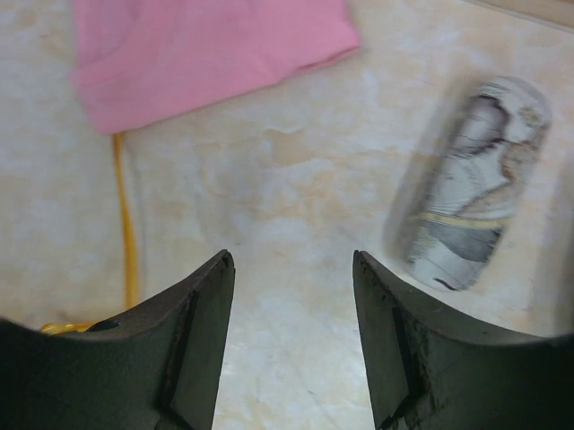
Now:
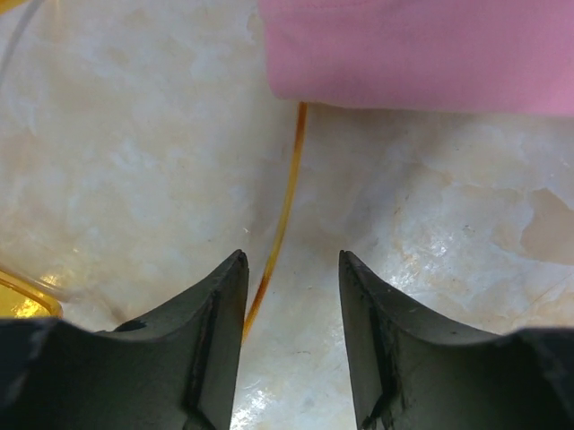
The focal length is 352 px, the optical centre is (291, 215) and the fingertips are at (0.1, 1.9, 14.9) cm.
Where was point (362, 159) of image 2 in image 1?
[169, 154]
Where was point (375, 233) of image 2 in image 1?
[196, 190]
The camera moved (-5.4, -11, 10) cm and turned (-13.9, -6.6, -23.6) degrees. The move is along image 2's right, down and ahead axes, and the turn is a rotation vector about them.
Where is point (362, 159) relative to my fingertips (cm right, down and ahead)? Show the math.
Same point in image 1: (169, 154)
Lens distortion: small
With the camera's turn undone = (169, 154) rotated by (13.9, 6.6, 23.6) degrees = (257, 26)
Disparity in y = 26 - 159 = -133 px
Pixels from centre = 26 - 215 = -189 px
Depth = (focal length × move down - pixels from centre × move ahead) / disparity = (352 × (-11) - (-189) × 10) / (-133) = (-3872 - (-1890)) / (-133) = -1982 / (-133) = 14.9 cm
Right of the camera = (x - centre x) × depth / focal length = (362 - 291) × 14.9 / 352 = 3.0 cm
Down from the camera = (y - centre y) × depth / focal length = (159 - 215) × 14.9 / 352 = -2.4 cm
From the fingertips = (right, down, depth) - fingertips = (3.0, -2.4, 14.9) - (0.1, 1.9, 14.9) = (2.9, -4.3, 0.0) cm
Would the fingertips close on that exact spot? no
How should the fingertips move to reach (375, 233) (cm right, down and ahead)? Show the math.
Same point in image 1: (196, 190)
Lens distortion: small
With the camera's turn undone = (196, 190) rotated by (13.9, 6.6, 23.6) degrees = (269, 75)
Disparity in y = 75 - 233 = -158 px
Pixels from centre = 75 - 215 = -140 px
Depth = (focal length × move down - pixels from centre × move ahead) / disparity = (352 × (-11) - (-140) × 10) / (-158) = (-3872 - (-1400)) / (-158) = -2472 / (-158) = 15.6 cm
Right of the camera = (x - centre x) × depth / focal length = (375 - 291) × 15.6 / 352 = 3.7 cm
Down from the camera = (y - centre y) × depth / focal length = (233 - 215) × 15.6 / 352 = 0.8 cm
From the fingertips = (right, down, depth) - fingertips = (3.7, 0.8, 15.6) - (0.1, 1.9, 14.9) = (3.6, -1.1, 0.7) cm
Would the fingertips close on that exact spot? maybe
